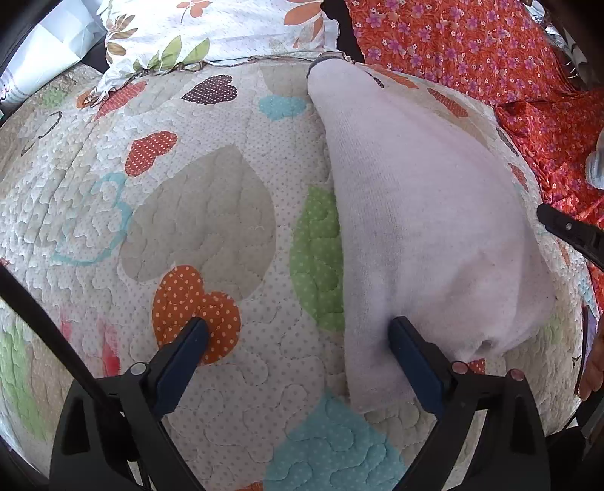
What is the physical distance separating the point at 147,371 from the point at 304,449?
87 mm

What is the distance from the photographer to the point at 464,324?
10.1 cm

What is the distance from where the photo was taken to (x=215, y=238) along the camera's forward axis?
0.139 m

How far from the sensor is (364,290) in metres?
0.111

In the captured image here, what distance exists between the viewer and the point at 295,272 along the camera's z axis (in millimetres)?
134

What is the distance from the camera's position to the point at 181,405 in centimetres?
9.2

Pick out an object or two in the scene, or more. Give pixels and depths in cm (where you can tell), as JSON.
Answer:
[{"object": "white floral pillow", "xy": [211, 33]}, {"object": "heart-patterned quilt", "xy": [195, 227], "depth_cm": 14.1}, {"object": "pale pink folded garment", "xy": [422, 227], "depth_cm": 11.5}]

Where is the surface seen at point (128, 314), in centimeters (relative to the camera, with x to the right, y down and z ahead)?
(-10.3, 3.7, 11.0)

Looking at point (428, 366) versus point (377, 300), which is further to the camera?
point (377, 300)

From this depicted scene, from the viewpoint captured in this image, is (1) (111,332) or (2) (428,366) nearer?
(2) (428,366)

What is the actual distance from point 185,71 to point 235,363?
378 mm

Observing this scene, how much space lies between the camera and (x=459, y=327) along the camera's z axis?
0.331ft

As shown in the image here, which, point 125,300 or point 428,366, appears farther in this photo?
point 125,300

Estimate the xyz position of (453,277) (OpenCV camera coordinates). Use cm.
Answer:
(8.8, 1.4, 11.1)

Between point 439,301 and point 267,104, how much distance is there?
24.1cm

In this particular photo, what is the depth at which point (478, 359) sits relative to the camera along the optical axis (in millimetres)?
117

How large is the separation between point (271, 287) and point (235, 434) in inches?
3.38

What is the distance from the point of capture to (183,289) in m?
0.122
